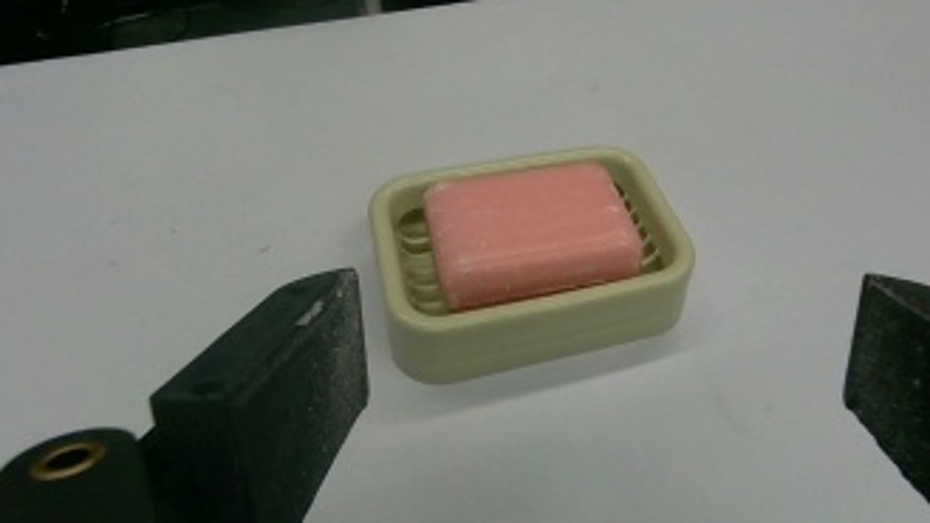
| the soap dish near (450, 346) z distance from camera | 22.0 centimetres |
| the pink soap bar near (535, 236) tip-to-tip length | 7.5 centimetres |
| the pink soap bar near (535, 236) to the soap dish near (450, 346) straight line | 5.1 centimetres |
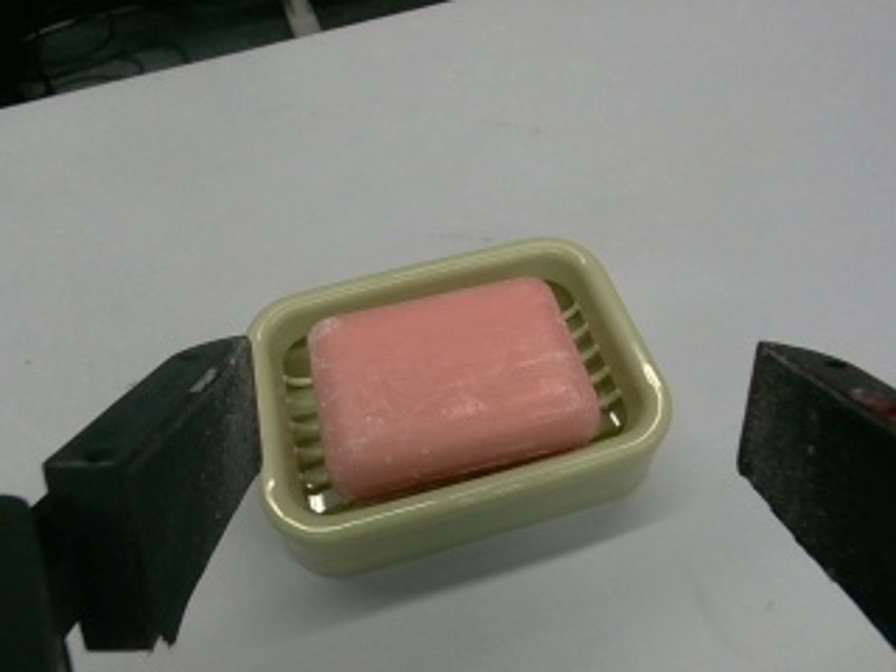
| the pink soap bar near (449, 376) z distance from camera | 17.1 centimetres |
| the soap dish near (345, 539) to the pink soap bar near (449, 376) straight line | 5.2 centimetres |
